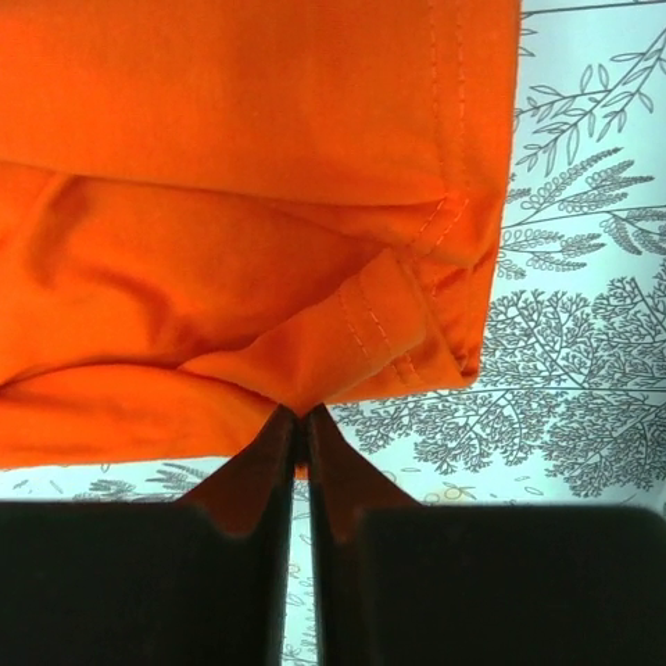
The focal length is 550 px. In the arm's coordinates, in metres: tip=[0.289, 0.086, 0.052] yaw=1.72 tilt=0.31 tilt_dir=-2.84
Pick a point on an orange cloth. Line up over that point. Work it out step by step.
Orange cloth: pixel (158, 221)
Where the gripper would land: (302, 387)
Error right in the picture ≈ -0.044 m
Error up in the picture ≈ 0.040 m
Picture right, in the arm's axes = (cos(yaw), sin(yaw)) = (cos(1.72), sin(1.72)) = (-0.149, 0.989)
Picture up, in the arm's axes = (-sin(yaw), cos(yaw)) = (-0.989, -0.149)
Move = error right · picture right + error up · picture up = -0.044 · (-0.149, 0.989) + 0.040 · (-0.989, -0.149) = (-0.033, -0.049) m
New position = tip + move = (0.289, 0.086) + (-0.033, -0.049) = (0.256, 0.037) m
Length of the move = √((-0.033)² + (-0.049)²) = 0.059 m
Lined up to begin with (within 0.02 m)? 0.059 ≥ 0.02, so no
